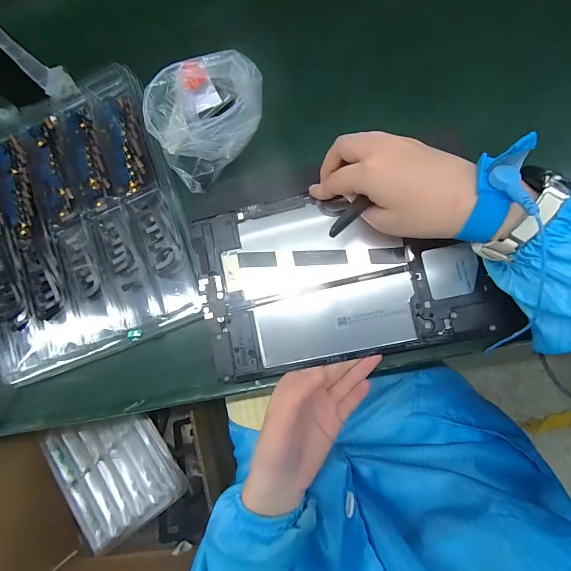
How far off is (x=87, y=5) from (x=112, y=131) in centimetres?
27.2

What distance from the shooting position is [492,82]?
327mm

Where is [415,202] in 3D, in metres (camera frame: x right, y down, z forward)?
(0.085, -0.055, 0.216)

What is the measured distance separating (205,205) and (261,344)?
151mm

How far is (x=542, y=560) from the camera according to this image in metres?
0.179

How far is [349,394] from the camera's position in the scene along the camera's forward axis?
0.284 meters

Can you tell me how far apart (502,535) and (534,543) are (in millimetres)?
18

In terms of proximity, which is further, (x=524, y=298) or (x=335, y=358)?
(x=335, y=358)

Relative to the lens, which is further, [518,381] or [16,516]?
[518,381]

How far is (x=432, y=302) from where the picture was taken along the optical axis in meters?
0.269

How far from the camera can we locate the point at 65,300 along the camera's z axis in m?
0.334

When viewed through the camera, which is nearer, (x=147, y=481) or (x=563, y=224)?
(x=563, y=224)

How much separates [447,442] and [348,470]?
121mm

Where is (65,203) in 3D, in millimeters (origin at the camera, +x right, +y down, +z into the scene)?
(-233, -86, 346)

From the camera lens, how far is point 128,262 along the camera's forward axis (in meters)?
0.332

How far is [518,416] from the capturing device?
903 mm

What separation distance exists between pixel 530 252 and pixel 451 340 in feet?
0.293

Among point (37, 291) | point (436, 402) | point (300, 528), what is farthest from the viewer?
point (436, 402)

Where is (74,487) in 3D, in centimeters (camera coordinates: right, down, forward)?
(-39.3, 37.7, 61.2)

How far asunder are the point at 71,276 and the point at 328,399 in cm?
28.2

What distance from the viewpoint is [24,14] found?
385mm

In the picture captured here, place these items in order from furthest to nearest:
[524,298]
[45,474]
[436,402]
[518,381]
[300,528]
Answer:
1. [518,381]
2. [45,474]
3. [436,402]
4. [300,528]
5. [524,298]

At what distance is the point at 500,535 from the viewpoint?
203 mm
